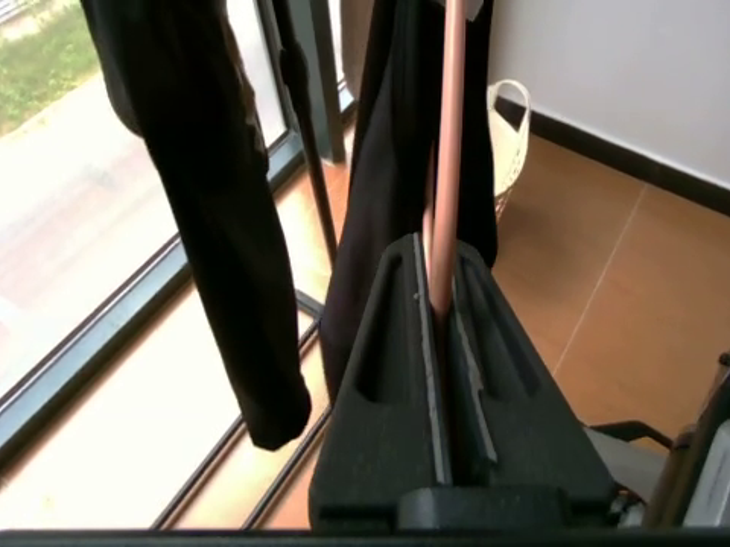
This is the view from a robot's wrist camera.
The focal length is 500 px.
The segment joining the surface at (663, 246) and the surface at (227, 426) has a length of 49.8 inches.
The surface at (55, 368) sits 46.6 inches from the camera.
Seen from the camera, the surface at (637, 96) lies at a depth of 52.6 inches.
Of the two, the surface at (99, 482) and the surface at (663, 246), the one nearest the camera is the surface at (99, 482).
The distance from the surface at (99, 482) to the surface at (549, 344) is 42.7 inches.
The vector from the surface at (637, 96) to the surface at (60, 435) has a length of 66.8 inches.
